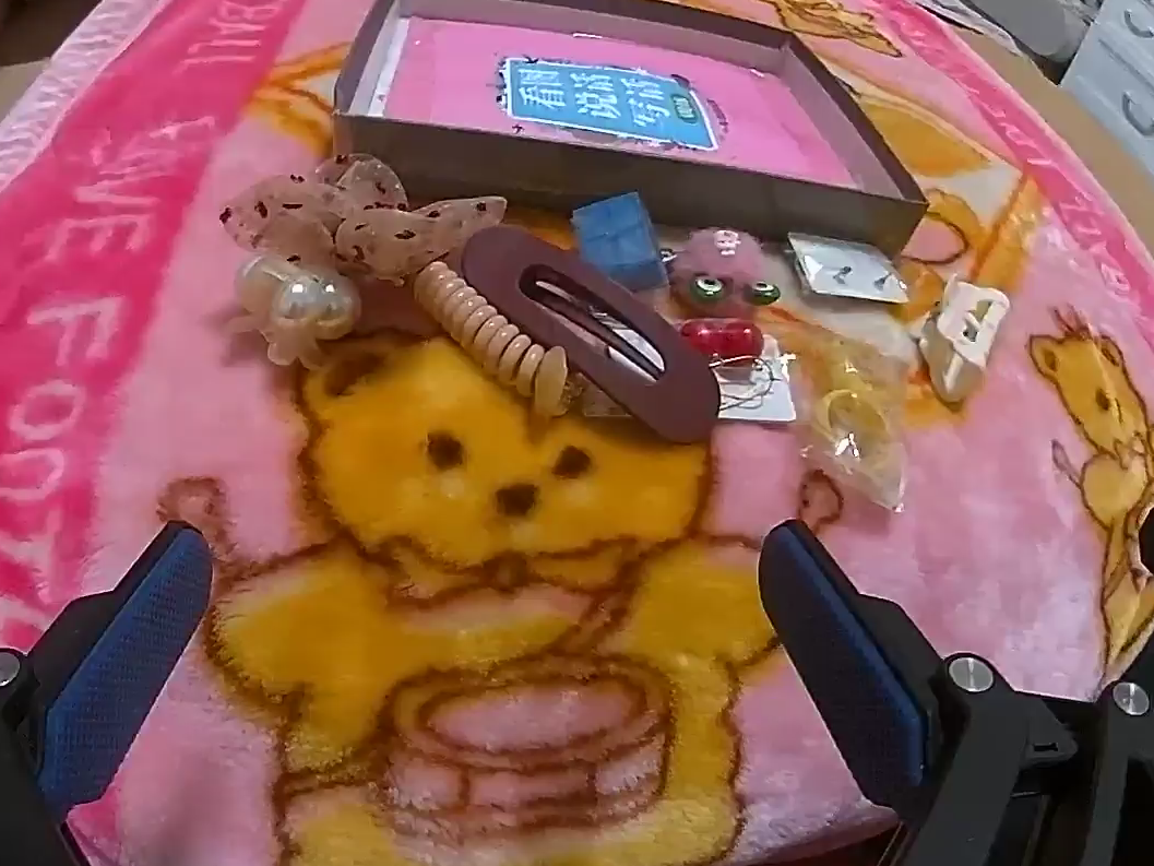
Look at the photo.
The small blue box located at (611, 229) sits 26 centimetres from the camera.
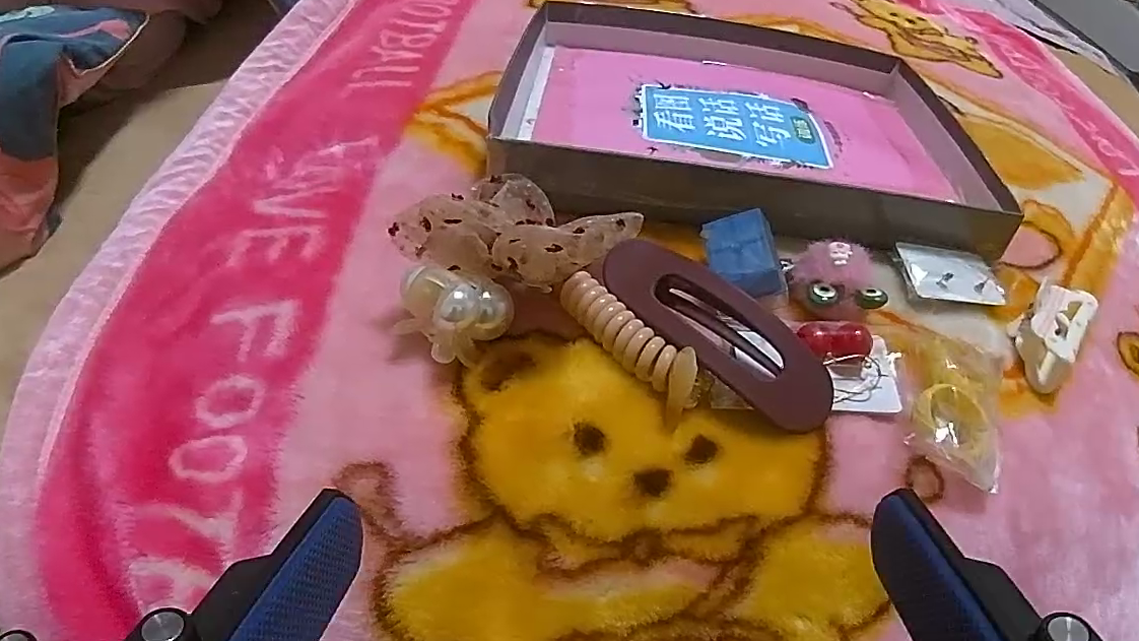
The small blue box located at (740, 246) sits 27 centimetres from the camera.
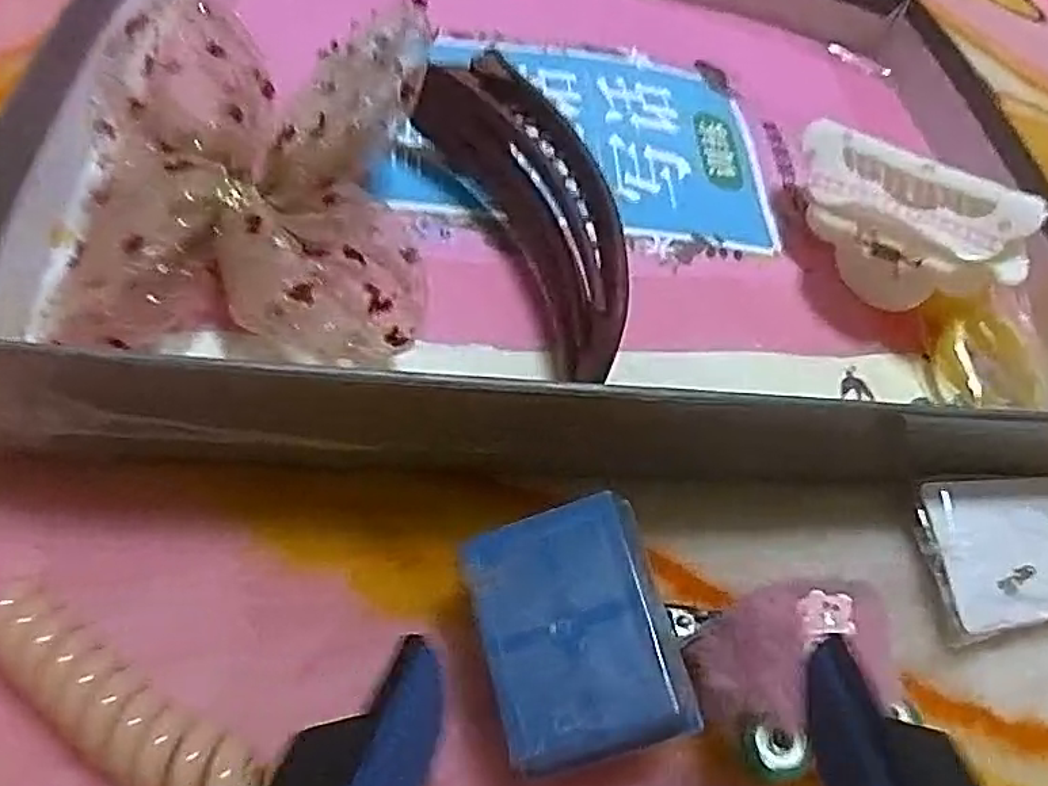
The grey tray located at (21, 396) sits 12 centimetres from the camera.
